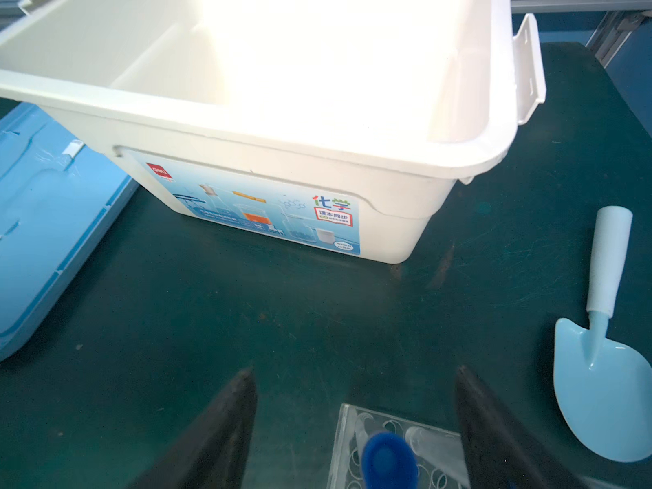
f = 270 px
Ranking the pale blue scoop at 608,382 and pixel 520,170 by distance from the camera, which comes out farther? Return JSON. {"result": "pixel 520,170"}
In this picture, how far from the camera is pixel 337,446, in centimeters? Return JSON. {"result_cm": 22.0}
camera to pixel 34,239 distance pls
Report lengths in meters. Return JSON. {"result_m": 0.331}
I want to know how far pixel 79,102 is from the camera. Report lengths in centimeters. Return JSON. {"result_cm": 15.3}
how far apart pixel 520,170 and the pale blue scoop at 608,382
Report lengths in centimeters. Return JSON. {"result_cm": 21.0}
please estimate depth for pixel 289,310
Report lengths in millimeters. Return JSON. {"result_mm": 269}
